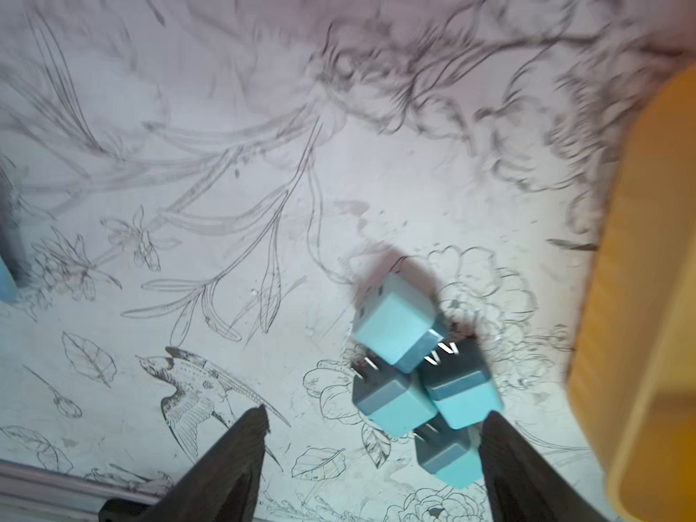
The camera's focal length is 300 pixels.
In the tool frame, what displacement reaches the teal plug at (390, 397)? 8 millimetres right; 73 millimetres down; 71 millimetres forward.
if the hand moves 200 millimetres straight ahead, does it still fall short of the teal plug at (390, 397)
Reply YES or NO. NO.
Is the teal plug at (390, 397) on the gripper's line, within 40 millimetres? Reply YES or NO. NO.
